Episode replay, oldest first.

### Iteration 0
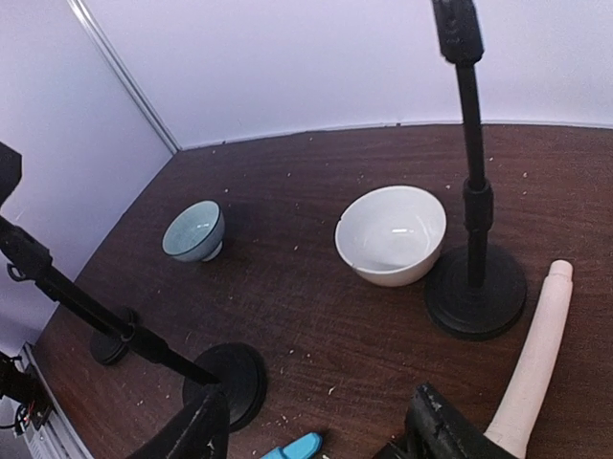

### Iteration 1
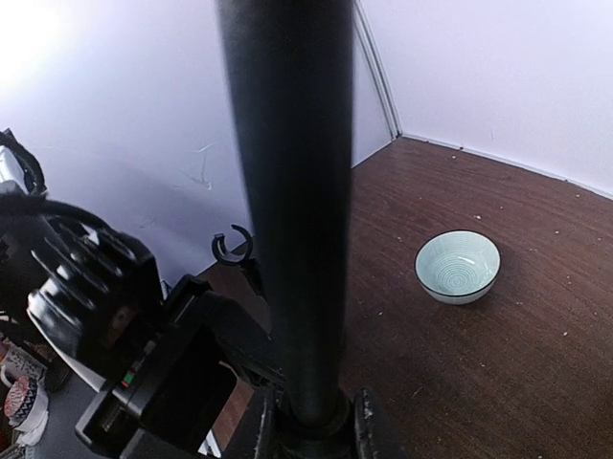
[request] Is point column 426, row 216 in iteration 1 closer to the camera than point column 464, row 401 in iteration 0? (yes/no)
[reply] no

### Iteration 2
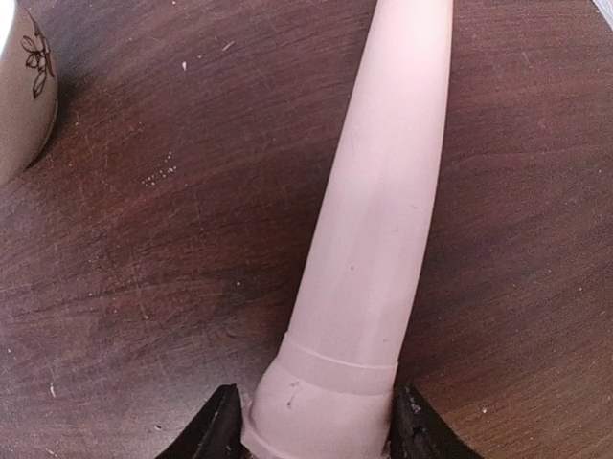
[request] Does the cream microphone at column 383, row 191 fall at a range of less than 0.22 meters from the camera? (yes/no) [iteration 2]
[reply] yes
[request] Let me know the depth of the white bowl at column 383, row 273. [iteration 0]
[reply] 0.291 meters
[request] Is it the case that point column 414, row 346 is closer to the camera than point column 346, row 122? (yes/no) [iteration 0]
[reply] yes
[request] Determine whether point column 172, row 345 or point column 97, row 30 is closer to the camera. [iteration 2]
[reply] point column 172, row 345
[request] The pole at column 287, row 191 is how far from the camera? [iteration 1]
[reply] 0.033 meters
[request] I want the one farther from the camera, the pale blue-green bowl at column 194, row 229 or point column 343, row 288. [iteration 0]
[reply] the pale blue-green bowl at column 194, row 229
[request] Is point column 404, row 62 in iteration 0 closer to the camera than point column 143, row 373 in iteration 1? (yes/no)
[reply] no
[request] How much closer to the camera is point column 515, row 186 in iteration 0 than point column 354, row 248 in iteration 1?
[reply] 0.192 meters
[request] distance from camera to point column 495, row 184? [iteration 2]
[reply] 0.117 meters
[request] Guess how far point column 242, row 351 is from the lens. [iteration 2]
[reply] 0.122 meters
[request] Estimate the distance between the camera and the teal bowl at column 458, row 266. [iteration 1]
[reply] 0.412 meters
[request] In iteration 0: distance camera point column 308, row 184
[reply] 0.534 meters
